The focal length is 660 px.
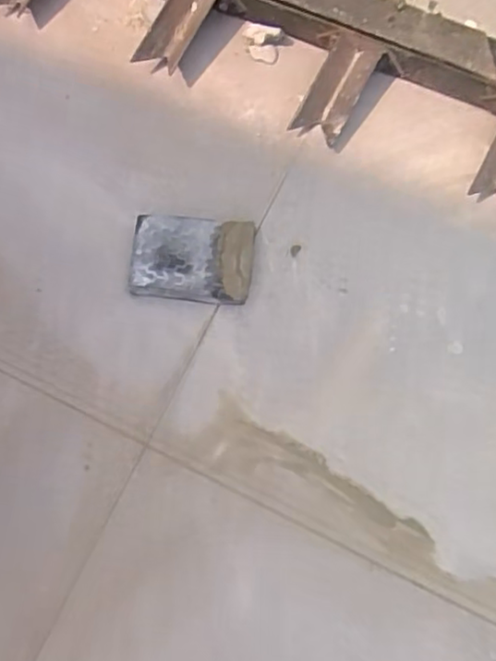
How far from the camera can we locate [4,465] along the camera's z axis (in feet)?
1.385

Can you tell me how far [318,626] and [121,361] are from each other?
20.0 centimetres

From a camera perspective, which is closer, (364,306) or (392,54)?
(364,306)

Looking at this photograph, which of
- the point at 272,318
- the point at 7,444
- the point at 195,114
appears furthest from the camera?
the point at 195,114

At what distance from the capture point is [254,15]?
56.0 centimetres

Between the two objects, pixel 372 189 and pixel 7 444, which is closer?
pixel 7 444

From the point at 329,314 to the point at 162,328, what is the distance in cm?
11.9

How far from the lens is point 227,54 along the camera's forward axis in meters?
0.560

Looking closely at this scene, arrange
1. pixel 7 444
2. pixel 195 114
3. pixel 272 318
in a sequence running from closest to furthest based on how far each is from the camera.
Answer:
1. pixel 7 444
2. pixel 272 318
3. pixel 195 114

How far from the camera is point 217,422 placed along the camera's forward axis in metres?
0.444

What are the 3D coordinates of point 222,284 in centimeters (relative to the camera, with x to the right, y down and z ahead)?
(-1.8, -3.3, 46.6)

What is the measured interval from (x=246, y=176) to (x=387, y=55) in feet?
0.536

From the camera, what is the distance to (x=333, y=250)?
49.4 centimetres

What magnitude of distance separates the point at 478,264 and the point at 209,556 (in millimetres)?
284

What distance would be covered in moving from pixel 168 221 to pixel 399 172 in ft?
0.630

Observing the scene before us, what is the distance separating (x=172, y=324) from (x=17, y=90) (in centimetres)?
25.3

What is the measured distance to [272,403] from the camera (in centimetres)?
45.1

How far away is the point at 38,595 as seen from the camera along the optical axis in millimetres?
401

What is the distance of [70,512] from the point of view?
418 mm

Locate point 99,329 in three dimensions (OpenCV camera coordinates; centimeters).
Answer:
(-10.4, -0.1, 46.1)

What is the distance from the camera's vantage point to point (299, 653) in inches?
15.75

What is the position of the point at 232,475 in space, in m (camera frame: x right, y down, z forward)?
(-0.011, 0.091, 0.433)

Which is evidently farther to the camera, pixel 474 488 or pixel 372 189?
pixel 372 189
